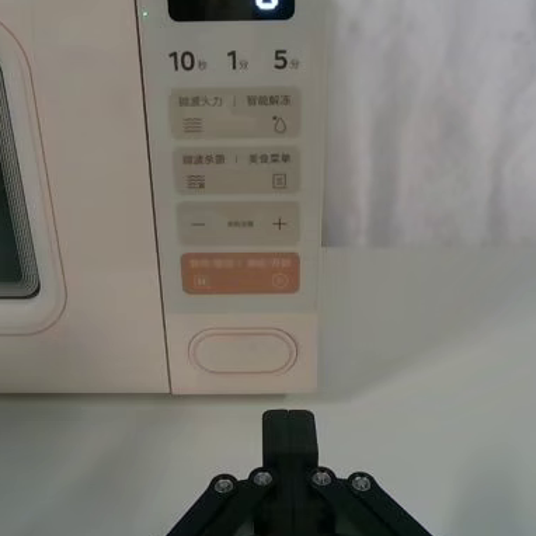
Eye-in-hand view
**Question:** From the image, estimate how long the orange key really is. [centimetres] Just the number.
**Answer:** 5.8

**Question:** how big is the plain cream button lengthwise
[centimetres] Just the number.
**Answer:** 5.7

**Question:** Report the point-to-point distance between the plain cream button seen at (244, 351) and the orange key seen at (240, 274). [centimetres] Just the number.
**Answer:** 4.5

